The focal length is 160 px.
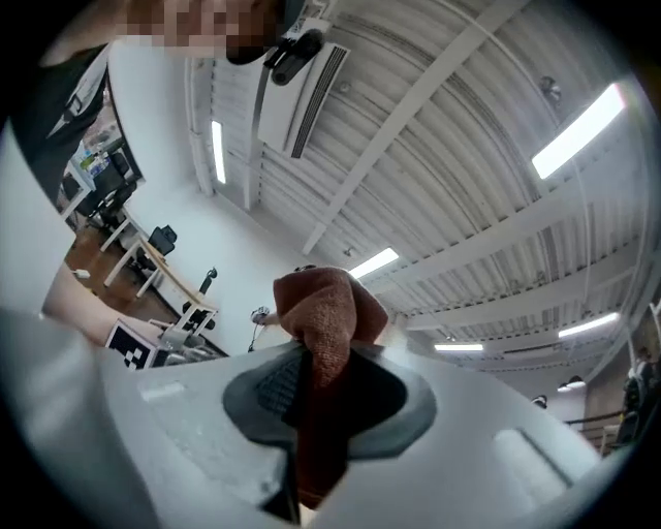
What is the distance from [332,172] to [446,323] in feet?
12.609

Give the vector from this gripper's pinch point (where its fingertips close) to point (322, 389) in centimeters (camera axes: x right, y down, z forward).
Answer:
(0.1, 2.0, -2.8)

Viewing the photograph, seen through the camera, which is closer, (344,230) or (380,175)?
(380,175)

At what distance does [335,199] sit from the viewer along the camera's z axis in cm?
223.1

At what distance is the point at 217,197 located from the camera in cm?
335.7

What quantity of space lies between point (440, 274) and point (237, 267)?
4.074m

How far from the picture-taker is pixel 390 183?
185.5cm

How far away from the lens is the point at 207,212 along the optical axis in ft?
10.306

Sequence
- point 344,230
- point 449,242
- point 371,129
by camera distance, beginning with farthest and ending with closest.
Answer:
point 344,230, point 449,242, point 371,129

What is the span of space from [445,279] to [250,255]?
13.279 feet

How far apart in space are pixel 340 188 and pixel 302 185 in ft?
3.034

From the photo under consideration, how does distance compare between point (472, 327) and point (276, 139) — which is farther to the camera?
point (472, 327)

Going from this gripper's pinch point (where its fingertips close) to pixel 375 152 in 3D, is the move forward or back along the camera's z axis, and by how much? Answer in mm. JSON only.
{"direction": "forward", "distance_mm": 1374}

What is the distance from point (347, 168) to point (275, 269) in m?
2.504

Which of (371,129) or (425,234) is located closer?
(371,129)

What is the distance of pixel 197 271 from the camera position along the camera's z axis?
2.678 m

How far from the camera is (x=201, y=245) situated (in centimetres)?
287.8

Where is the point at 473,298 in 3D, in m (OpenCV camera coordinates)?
(2.810, 0.650, 2.435)

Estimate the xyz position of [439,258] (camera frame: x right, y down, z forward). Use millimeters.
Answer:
(1702, -104, 2188)

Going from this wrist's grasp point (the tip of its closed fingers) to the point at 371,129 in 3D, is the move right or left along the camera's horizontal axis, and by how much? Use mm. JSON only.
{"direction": "right", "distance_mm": 467}

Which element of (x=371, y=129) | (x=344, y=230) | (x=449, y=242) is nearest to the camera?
(x=371, y=129)

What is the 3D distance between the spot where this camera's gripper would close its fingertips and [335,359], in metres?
0.024

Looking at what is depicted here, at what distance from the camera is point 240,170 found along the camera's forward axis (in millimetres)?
2925

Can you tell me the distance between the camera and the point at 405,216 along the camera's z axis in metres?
2.102

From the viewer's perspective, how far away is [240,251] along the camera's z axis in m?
3.197

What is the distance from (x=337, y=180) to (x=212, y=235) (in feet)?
9.921

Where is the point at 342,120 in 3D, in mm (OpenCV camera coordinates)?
(126, -1785, 1505)
